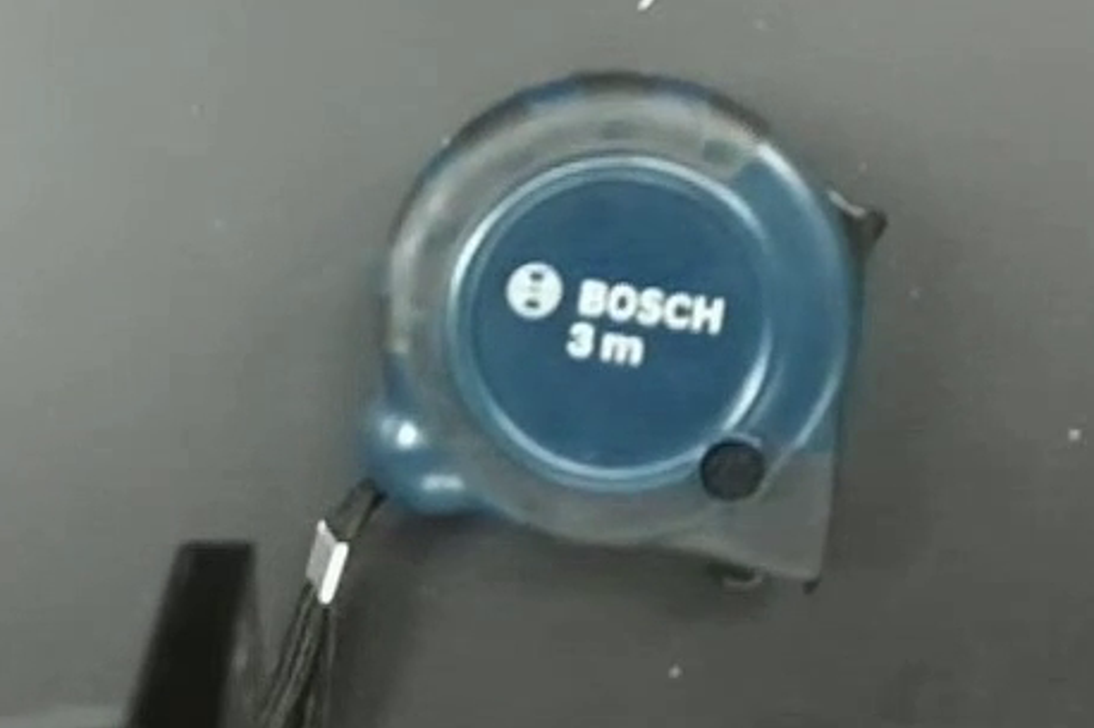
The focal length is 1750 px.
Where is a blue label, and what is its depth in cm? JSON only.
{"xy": [605, 299], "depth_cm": 21.9}
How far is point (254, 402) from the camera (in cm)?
25.6
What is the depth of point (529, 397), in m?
0.222
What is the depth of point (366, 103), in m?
0.249
